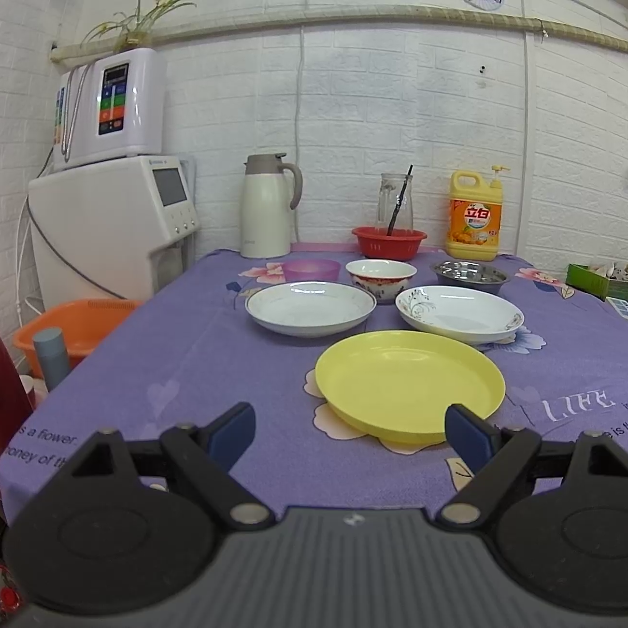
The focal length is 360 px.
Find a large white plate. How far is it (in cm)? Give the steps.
Location: (473, 317)
Edges: (397, 296), (517, 328)
Span in the image = √((517 − 397)² + (328 − 296)²) = 124 px
True span ≈ 17.4 cm
Distance = focal length × true span ÷ span in the image = 360 × 17.4 ÷ 124 = 50.5 cm
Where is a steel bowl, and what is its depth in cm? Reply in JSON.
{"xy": [446, 278], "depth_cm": 57.1}
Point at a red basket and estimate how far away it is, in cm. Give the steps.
Location: (400, 247)
Edges: (358, 241), (419, 246)
Span in the image = √((419 − 358)² + (246 − 241)²) = 61 px
True span ≈ 14.4 cm
Distance = focal length × true span ÷ span in the image = 360 × 14.4 ÷ 61 = 85.0 cm
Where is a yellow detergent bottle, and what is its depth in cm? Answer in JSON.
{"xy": [476, 206], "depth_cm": 86.2}
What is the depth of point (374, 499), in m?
0.220
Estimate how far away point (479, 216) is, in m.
0.870
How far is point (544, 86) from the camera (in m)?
0.832
